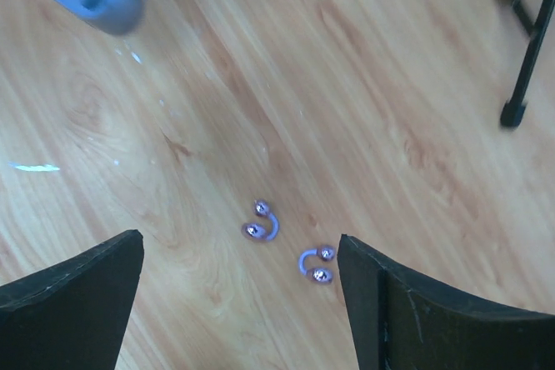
How far does the hand need to go straight ahead to be even with the shiny purple earbud at (255, 231)?
A. 2.5 inches
B. 4.9 inches
C. 9.4 inches
D. 18.2 inches
A
Does the ray from the fingers go within 2 inches of the shiny purple earbud at (255, 231)?
A. No
B. Yes
A
